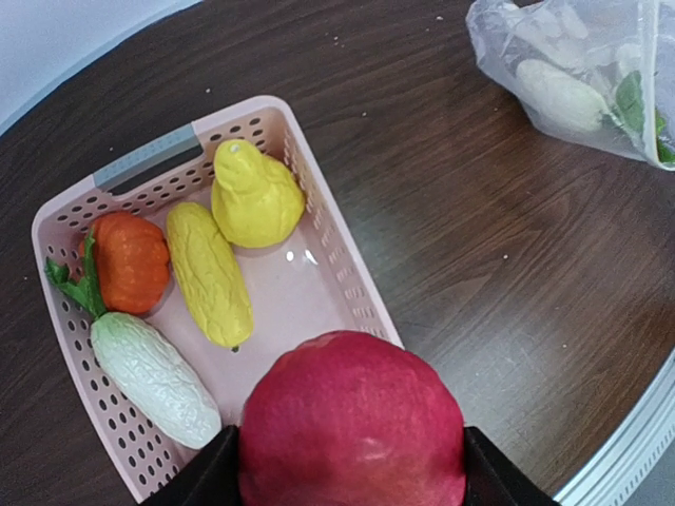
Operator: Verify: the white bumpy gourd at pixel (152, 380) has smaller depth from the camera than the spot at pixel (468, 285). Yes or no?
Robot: Yes.
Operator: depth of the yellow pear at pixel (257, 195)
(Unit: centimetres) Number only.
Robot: 22.6
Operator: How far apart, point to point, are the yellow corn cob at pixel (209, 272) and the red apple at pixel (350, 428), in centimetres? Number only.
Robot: 18.8
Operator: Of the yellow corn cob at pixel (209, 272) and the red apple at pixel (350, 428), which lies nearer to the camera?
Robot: red apple
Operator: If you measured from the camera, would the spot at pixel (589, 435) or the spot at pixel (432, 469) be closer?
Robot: spot at pixel (432, 469)
